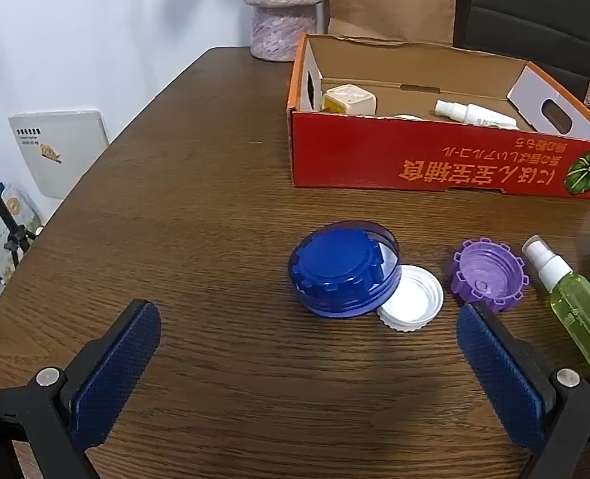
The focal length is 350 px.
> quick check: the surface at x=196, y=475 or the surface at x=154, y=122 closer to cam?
The surface at x=196, y=475
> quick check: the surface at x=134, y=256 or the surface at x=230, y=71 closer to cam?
The surface at x=134, y=256
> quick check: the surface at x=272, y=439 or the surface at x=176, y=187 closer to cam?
The surface at x=272, y=439
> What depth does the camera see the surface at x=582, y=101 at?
41.8 cm
